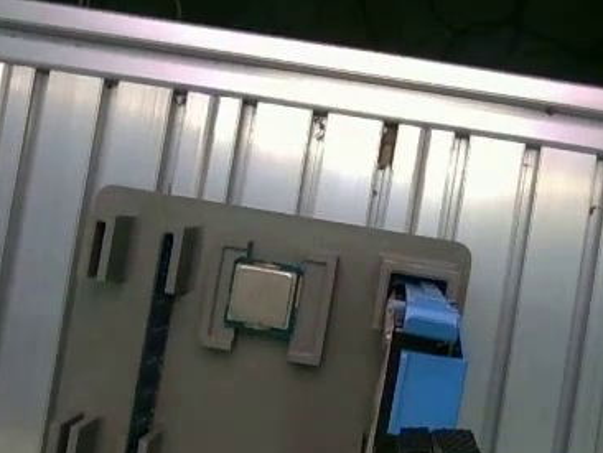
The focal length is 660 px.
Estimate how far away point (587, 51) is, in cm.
119.4
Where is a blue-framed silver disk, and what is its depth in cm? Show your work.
Location: (264, 295)
Opposite edges: (257, 332), (270, 262)
Apparent size = sqrt((270 - 257)^2 + (332 - 262)^2) = 71 px
True size ≈ 3.7 cm
Depth = focal length * true size / apparent size = 660 * 3.7 / 71 = 34.4 cm
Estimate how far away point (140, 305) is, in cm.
35.3
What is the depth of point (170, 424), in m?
0.35
